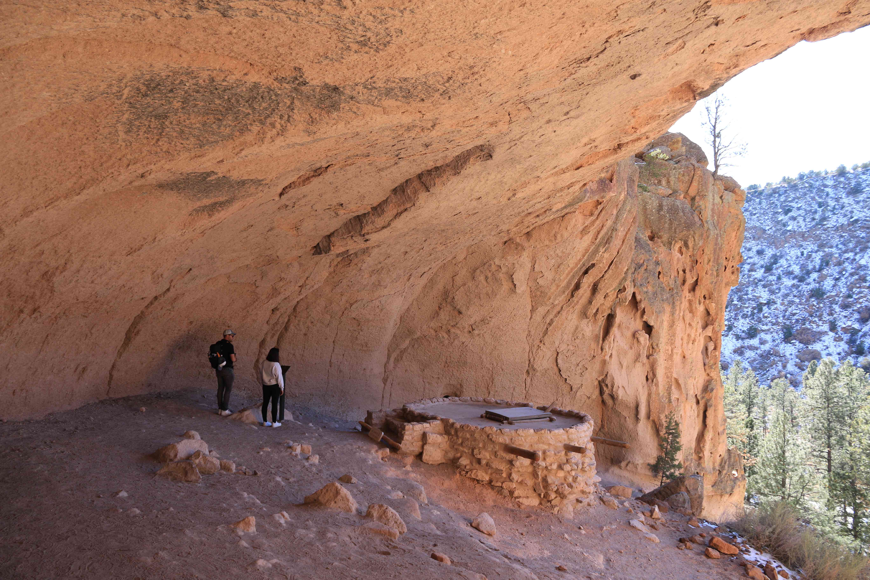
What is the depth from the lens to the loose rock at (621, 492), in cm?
779.7
